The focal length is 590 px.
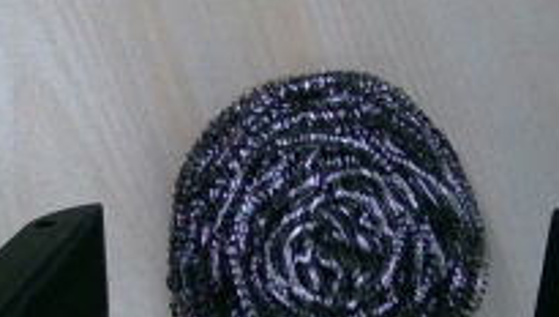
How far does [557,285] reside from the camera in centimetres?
9.1

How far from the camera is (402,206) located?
101mm

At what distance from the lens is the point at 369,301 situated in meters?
0.099

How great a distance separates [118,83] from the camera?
141 mm

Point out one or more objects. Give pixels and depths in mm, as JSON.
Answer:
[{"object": "scourer", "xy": [328, 236], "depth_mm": 100}]

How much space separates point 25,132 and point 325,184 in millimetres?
79

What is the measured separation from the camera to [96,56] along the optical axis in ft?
0.465

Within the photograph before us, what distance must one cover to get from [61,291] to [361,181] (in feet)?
0.169

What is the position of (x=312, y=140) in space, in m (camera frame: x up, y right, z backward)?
(0.003, 0.006, -0.103)

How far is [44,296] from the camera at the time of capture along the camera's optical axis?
7.2cm

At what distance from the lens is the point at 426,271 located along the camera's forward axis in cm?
10.0

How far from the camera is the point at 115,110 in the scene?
140mm

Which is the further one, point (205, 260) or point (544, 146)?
point (544, 146)

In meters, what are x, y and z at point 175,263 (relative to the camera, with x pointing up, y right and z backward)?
(-0.019, -0.019, -0.107)

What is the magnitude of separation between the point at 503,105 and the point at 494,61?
0.011m

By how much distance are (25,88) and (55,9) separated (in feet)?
0.067

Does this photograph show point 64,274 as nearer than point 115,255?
Yes

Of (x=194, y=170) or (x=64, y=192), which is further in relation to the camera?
(x=64, y=192)
